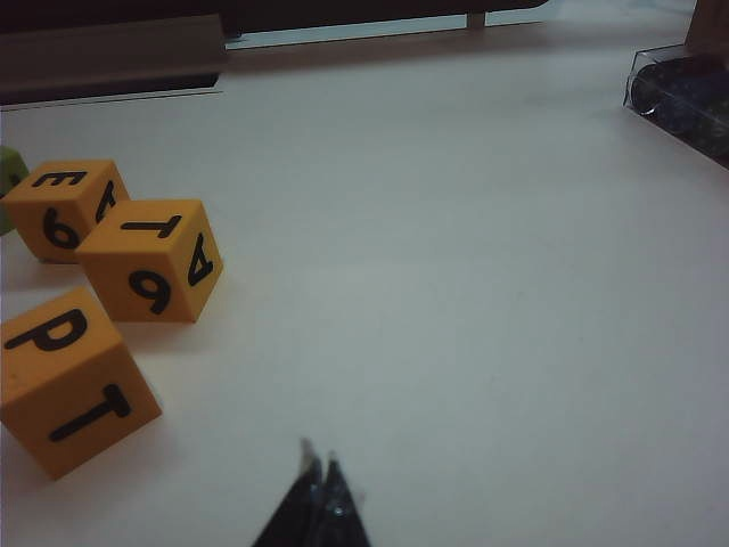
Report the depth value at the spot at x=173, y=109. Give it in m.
I'd say 0.543 m.
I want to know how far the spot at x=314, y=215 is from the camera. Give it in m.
The camera is 0.368 m from the spot at x=314, y=215.
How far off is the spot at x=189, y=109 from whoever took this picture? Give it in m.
Depth: 0.543 m.
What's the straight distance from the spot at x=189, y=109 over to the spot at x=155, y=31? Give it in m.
Just about 0.171 m.
